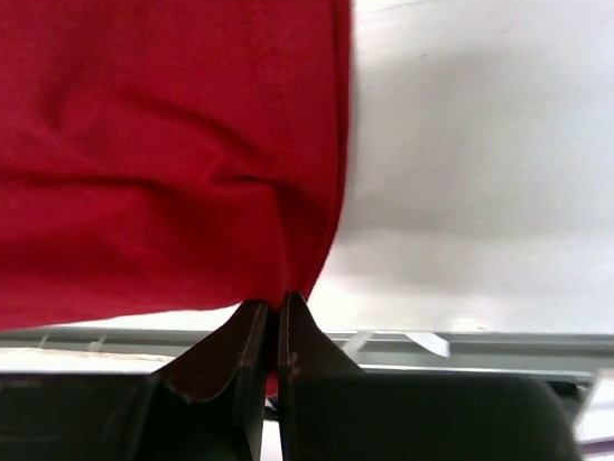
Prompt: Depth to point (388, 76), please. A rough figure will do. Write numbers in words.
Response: Thirteen centimetres.

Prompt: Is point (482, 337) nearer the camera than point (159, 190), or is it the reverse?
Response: Point (159, 190).

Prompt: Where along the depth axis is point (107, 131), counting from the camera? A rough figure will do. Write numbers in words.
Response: Sixteen centimetres.

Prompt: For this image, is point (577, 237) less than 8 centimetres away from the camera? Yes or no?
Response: No.

